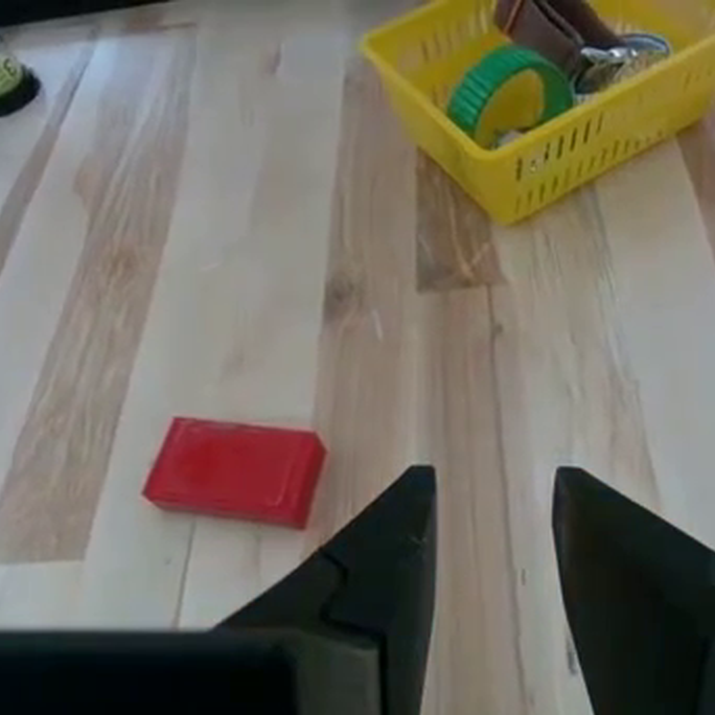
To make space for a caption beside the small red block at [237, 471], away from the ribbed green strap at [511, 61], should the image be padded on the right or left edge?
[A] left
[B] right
[A]

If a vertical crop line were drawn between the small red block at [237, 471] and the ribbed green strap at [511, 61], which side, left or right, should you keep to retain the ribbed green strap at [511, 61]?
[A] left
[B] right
[B]

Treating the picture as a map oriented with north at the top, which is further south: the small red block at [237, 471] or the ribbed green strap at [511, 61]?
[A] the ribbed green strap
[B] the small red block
[B]

